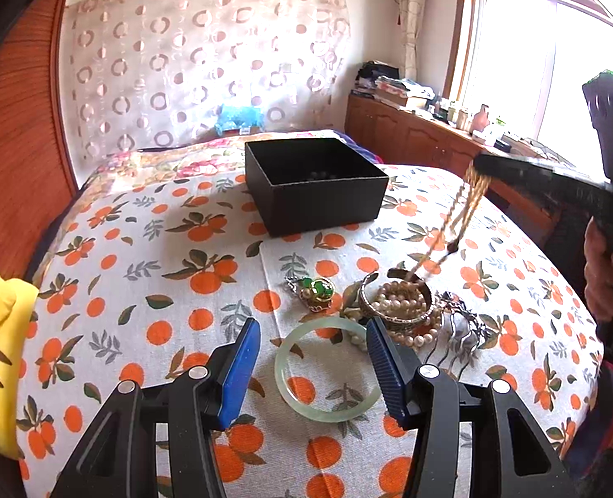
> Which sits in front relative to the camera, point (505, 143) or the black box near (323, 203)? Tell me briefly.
It's the black box near (323, 203).
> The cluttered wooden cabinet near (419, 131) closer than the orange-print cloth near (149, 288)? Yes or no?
No
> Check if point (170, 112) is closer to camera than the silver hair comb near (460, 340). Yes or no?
No
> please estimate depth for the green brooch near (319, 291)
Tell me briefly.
188 mm, roughly.
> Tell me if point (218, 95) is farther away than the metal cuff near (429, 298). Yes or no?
Yes
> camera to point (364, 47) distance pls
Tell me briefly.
About 1711 mm.
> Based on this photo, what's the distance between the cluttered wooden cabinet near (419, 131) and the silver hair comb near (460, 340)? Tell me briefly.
Around 1651 mm.
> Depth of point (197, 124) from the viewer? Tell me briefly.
Around 1724 mm.
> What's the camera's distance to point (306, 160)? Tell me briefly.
It's roughly 330 mm from the lens.
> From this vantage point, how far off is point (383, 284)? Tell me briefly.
Maybe 214 mm.
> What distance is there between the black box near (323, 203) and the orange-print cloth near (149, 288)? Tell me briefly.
Around 176 mm, point to point.
